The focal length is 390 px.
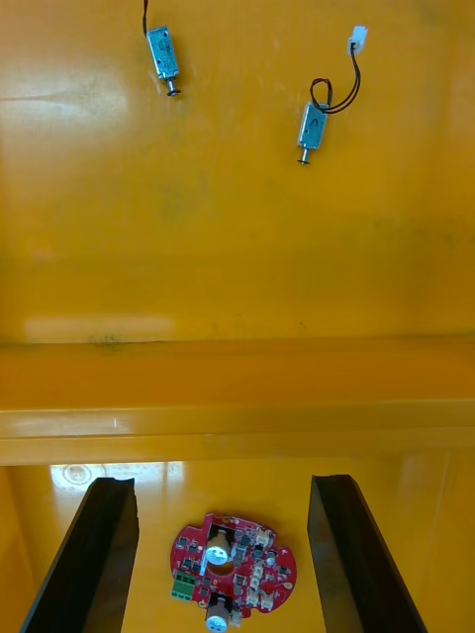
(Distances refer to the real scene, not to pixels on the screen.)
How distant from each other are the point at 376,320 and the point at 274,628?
269 mm

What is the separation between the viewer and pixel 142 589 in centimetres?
29.6

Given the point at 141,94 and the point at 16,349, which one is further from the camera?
the point at 16,349

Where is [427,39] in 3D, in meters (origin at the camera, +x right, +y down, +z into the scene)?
(0.098, -0.132, 0.189)

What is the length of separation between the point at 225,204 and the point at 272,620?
325 millimetres

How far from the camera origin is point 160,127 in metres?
0.197

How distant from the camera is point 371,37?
188mm

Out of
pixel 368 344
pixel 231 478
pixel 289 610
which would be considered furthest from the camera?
pixel 289 610

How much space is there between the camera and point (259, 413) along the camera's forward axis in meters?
0.175

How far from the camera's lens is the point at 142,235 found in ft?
0.701

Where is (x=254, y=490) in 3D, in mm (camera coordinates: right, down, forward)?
(19, 127, 268)

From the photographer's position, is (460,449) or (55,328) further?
(55,328)

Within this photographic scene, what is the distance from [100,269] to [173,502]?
0.170m

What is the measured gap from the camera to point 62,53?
18.6 cm

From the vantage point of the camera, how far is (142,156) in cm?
20.1

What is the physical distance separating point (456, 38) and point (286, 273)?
0.465ft

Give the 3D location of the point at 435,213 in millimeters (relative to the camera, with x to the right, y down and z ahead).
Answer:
(115, -52, 214)

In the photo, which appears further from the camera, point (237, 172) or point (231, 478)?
point (231, 478)

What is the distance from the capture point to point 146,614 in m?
0.304

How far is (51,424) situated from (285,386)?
0.109 m

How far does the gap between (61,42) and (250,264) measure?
143 millimetres

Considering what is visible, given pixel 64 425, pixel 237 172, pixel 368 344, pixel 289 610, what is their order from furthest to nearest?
pixel 289 610
pixel 368 344
pixel 237 172
pixel 64 425

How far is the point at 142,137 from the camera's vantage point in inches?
7.82
